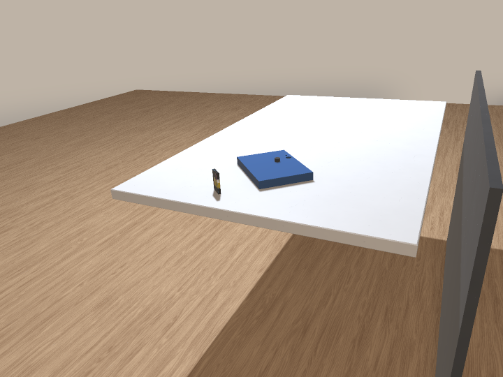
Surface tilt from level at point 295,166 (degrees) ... 0
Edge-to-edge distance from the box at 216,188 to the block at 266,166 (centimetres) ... 9.9
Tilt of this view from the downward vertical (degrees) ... 66
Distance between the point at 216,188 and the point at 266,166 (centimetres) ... 17.7
